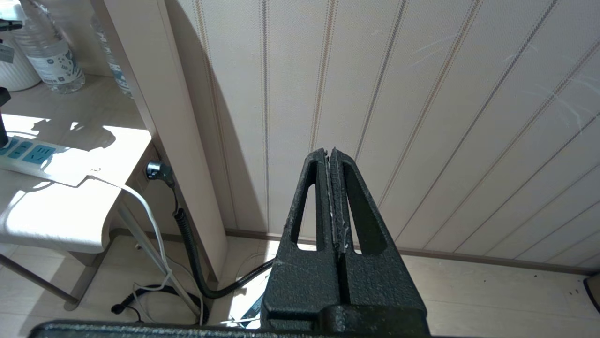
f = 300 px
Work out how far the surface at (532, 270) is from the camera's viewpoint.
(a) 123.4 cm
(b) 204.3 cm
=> (a) 123.4 cm
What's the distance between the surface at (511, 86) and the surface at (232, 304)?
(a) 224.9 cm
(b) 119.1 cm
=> (b) 119.1 cm
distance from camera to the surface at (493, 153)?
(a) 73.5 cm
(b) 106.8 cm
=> (a) 73.5 cm
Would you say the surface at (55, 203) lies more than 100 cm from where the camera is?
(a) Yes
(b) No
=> (b) No
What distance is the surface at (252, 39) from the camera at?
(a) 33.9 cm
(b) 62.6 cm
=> (b) 62.6 cm
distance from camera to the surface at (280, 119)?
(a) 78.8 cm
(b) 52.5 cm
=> (a) 78.8 cm
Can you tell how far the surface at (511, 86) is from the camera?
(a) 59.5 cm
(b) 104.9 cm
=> (a) 59.5 cm
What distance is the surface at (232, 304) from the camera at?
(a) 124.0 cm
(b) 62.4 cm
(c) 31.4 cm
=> (a) 124.0 cm
